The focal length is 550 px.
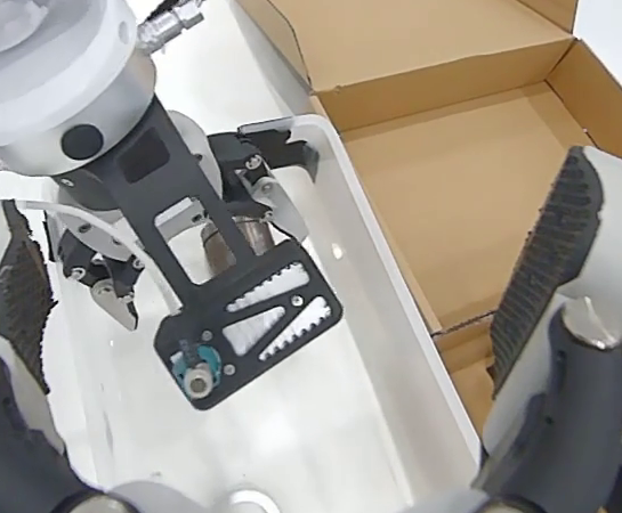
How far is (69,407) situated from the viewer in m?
0.378

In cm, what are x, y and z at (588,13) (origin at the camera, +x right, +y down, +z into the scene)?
(89.3, -78.2, 167.0)

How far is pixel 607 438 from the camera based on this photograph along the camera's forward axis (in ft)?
0.244

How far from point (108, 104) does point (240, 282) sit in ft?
0.265

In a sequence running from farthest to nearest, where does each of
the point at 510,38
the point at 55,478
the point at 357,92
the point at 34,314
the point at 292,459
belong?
1. the point at 510,38
2. the point at 357,92
3. the point at 292,459
4. the point at 34,314
5. the point at 55,478

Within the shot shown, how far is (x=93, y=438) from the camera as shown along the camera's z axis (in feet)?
1.225

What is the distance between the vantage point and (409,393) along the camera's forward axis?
36.7 cm

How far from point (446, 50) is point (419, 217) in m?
0.163

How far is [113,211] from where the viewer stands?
0.820ft

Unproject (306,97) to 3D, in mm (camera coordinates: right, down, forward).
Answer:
(-10, -131, 445)

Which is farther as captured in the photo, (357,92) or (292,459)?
(357,92)

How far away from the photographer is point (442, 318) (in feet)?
1.484

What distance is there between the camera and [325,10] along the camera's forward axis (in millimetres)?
528

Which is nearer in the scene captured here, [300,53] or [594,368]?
[594,368]

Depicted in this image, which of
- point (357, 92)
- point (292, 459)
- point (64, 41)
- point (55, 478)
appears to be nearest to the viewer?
point (55, 478)

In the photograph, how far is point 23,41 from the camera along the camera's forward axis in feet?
0.580

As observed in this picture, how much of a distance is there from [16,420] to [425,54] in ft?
1.591

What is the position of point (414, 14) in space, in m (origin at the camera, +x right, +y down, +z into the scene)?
(0.102, -0.249, 0.541)

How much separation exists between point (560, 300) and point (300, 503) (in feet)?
1.094

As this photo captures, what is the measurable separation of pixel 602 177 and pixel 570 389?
0.038m

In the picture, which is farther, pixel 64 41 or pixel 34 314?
pixel 64 41

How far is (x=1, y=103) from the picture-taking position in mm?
178
